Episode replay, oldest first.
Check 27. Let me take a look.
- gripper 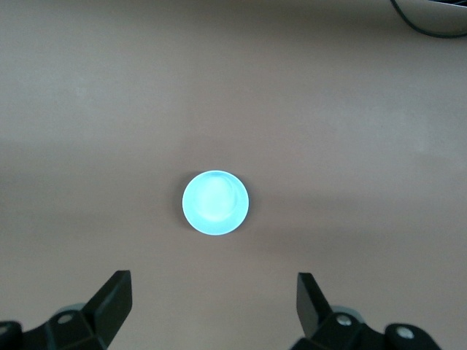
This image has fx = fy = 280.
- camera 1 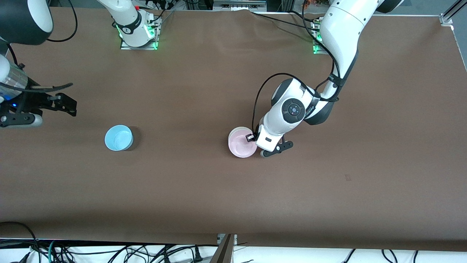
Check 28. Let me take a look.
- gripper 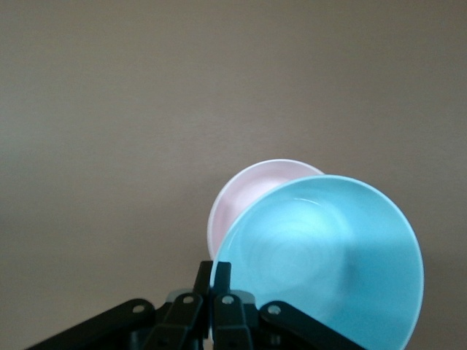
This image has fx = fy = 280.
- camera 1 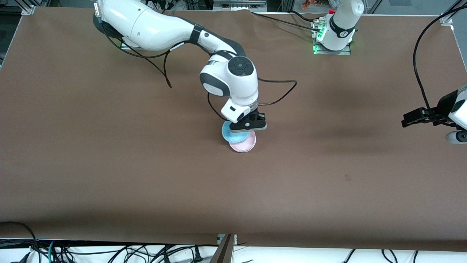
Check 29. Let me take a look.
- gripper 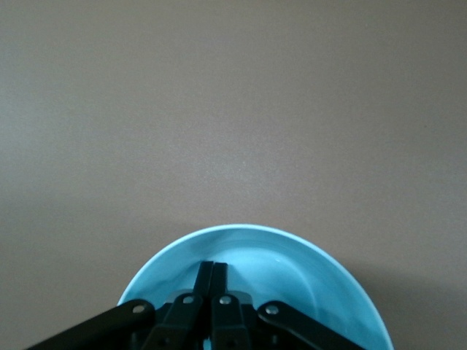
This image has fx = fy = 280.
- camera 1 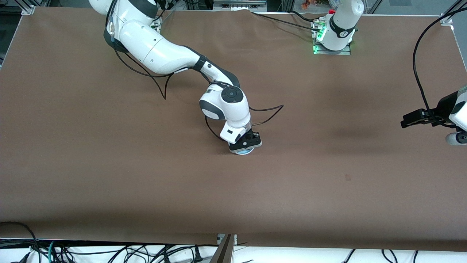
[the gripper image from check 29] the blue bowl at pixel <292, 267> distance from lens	15.7 centimeters
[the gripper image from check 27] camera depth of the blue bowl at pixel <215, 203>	55.3 centimeters
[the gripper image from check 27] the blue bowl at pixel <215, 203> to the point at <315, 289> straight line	43.2 centimeters
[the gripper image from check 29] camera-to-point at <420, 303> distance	16.1 centimeters
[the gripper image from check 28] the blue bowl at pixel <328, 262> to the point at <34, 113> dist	35.5 centimeters
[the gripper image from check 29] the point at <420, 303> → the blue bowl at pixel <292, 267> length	7.8 centimeters
